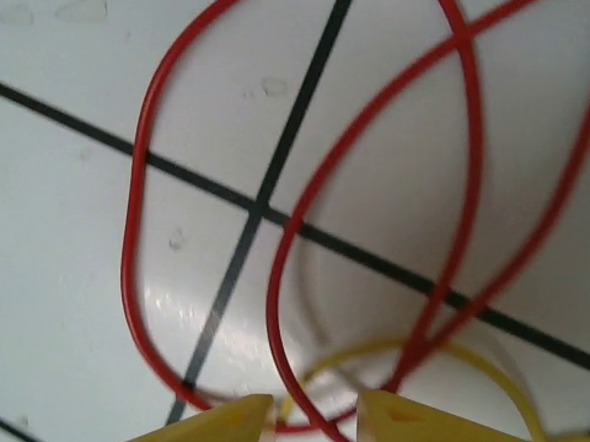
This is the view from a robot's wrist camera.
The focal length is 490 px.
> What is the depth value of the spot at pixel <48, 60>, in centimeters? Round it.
It's 14 centimeters away.
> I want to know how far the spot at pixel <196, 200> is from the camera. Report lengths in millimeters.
The spot at pixel <196, 200> sits about 131 millimeters away.
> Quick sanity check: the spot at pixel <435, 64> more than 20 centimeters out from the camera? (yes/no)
no
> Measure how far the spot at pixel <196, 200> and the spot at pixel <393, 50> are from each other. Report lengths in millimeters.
~63 millimeters
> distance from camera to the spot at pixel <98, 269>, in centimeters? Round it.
Close to 14 centimeters.
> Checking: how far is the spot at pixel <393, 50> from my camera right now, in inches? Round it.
Maybe 5 inches.
